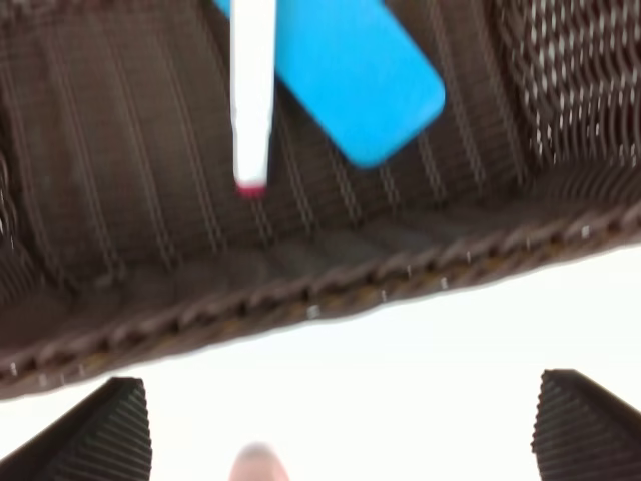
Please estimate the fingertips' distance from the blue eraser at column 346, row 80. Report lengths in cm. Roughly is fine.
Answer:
16 cm
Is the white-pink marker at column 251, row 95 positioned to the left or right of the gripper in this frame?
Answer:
left
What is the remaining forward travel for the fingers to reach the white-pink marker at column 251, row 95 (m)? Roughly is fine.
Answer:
0.14 m
